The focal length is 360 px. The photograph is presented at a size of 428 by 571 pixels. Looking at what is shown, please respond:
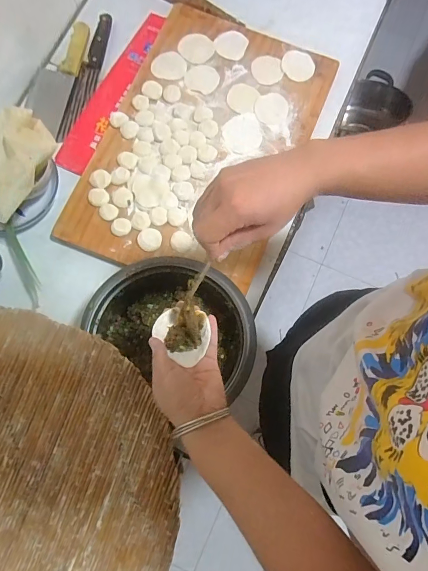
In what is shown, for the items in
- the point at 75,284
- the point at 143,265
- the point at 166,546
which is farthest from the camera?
the point at 75,284

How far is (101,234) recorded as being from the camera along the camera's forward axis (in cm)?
69.1

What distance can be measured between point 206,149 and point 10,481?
24.85 inches

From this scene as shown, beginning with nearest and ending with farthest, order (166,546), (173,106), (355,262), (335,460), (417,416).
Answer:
(417,416)
(335,460)
(166,546)
(173,106)
(355,262)

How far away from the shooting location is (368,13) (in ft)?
2.84

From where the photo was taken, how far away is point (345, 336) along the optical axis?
1.413 feet

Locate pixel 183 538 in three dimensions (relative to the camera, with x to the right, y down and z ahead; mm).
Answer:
(-104, 862, 1146)

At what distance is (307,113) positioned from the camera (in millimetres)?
763

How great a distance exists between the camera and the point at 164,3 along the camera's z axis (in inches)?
35.71

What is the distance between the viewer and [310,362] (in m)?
0.46

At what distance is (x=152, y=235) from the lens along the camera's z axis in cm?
67.7

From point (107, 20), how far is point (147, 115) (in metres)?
0.27

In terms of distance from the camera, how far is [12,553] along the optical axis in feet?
1.31

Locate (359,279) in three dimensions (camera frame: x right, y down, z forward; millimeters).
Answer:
(586, -18, 1410)

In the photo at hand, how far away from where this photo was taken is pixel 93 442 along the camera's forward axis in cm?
43.3

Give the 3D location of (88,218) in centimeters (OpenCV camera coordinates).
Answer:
(-22.7, -11.7, 70.3)

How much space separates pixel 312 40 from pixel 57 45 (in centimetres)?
56.8

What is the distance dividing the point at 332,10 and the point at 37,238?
0.82 m

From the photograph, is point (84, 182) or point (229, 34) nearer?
point (84, 182)

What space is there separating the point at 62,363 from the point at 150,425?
140 millimetres

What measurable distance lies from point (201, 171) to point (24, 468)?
1.862 feet

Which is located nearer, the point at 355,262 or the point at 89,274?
the point at 89,274

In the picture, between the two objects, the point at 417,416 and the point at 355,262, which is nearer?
the point at 417,416
